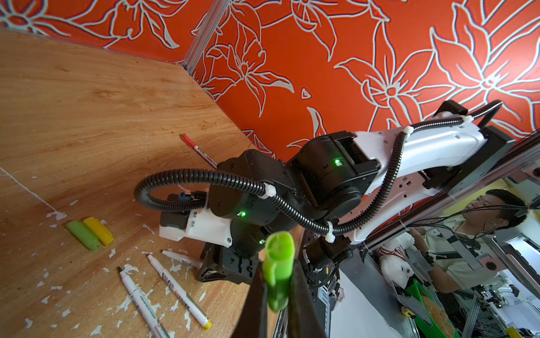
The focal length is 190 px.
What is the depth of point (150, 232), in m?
0.30
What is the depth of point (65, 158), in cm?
28.4
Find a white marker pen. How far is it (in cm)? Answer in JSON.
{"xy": [137, 297], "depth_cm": 23.6}
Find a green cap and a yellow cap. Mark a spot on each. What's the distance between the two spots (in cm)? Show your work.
Green cap: at (278, 262), depth ≈ 7.2 cm
Yellow cap: at (90, 222), depth ≈ 25.0 cm
Gap in the image plane ≈ 24.7 cm
Depth gap = 25.0 - 7.2 = 17.8 cm
Distance = sqrt(gap in the image plane^2 + depth gap^2) = sqrt(24.7^2 + 17.8^2) = 30.4 cm
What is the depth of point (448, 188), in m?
0.30
